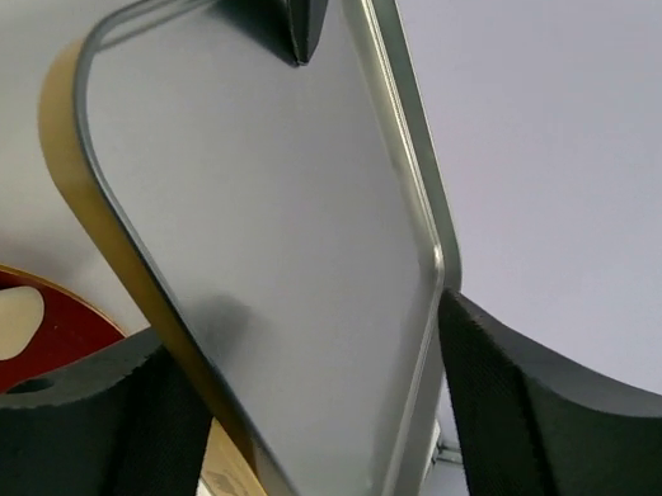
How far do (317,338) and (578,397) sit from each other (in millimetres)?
89

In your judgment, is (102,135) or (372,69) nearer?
(102,135)

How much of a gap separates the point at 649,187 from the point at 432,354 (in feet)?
1.265

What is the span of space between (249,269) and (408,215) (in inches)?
6.14

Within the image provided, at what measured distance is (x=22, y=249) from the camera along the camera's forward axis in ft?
0.825

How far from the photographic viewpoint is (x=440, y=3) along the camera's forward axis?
1.558 ft

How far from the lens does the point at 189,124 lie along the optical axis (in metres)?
0.100

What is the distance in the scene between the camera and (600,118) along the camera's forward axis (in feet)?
1.542

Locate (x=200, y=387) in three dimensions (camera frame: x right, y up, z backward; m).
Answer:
(-0.026, -0.028, -0.100)

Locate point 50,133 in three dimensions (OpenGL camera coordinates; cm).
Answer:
(-4.3, 1.8, -7.6)

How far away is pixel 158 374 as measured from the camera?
0.089m

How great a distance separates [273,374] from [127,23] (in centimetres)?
8.1

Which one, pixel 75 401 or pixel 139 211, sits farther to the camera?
pixel 139 211

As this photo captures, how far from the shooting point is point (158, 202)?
0.089 meters

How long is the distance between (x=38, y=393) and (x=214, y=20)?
8.6 cm

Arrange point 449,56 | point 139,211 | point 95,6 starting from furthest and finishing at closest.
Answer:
point 449,56 > point 95,6 > point 139,211

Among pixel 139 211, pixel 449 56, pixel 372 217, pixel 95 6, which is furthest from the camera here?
pixel 449 56

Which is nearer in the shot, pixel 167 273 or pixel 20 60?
pixel 167 273

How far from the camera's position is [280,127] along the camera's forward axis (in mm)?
138

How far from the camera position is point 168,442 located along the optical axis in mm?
94

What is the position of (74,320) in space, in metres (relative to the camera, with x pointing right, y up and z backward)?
(-0.133, -0.038, -0.260)

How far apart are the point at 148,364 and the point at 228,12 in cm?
8.4

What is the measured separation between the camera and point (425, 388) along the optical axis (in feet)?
0.723
